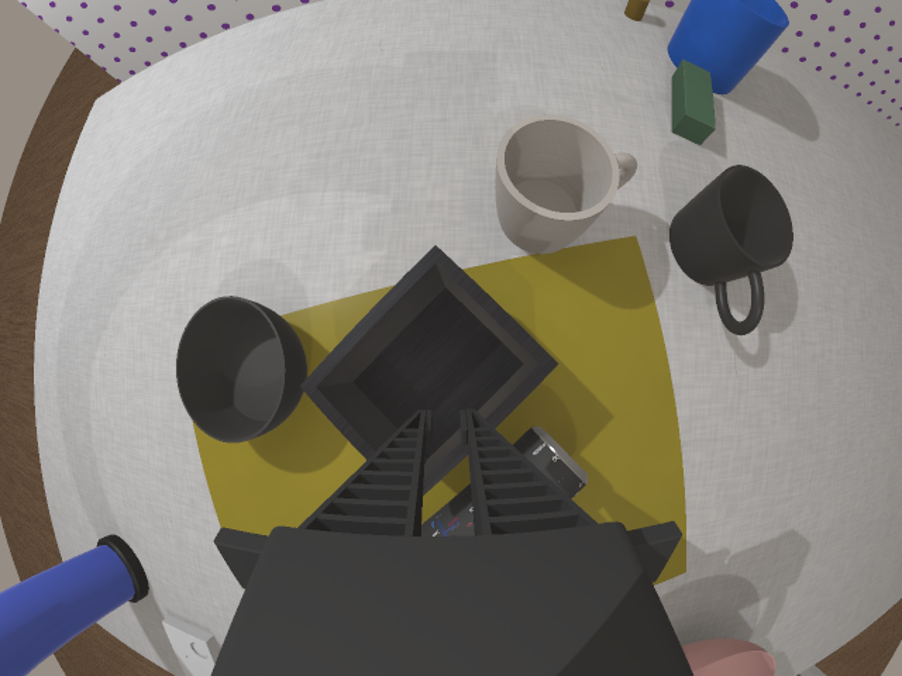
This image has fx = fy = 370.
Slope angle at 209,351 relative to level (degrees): 77 degrees
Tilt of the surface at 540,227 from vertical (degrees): 1 degree
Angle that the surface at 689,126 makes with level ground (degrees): 89 degrees
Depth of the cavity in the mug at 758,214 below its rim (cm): 7.1 cm
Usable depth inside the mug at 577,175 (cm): 7.1 cm
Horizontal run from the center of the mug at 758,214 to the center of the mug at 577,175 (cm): 14.4 cm
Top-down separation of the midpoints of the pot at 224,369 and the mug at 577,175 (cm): 24.7 cm
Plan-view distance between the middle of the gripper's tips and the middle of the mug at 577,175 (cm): 14.5 cm
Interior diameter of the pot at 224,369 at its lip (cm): 9.8 cm
